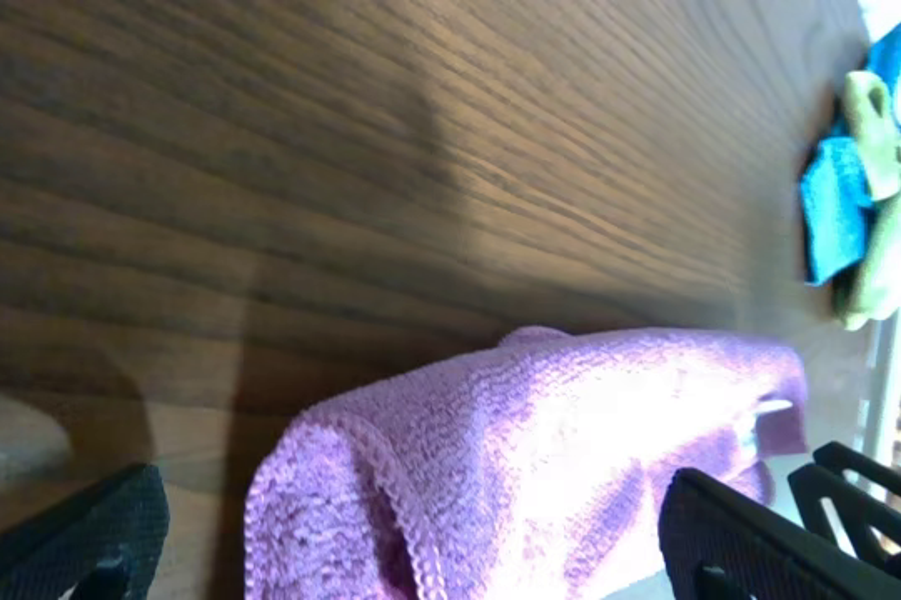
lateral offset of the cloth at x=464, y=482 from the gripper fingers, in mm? Right by 12 millimetres.
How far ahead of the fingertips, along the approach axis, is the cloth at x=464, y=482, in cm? 0.8 centimetres.
